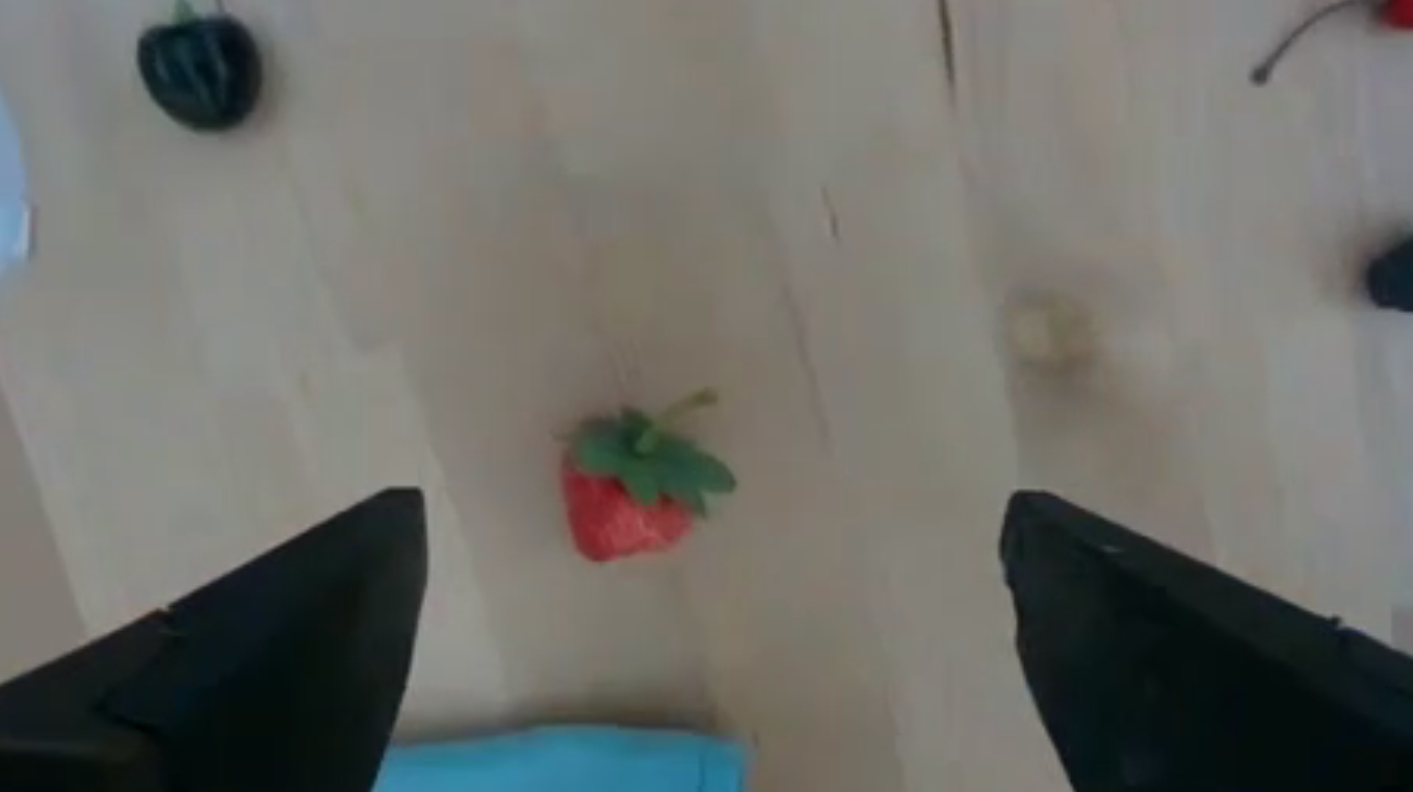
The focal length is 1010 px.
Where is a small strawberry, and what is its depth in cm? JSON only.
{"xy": [640, 478], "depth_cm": 22.4}
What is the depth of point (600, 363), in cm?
24.2
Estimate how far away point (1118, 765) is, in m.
0.084
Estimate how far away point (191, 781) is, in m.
0.061
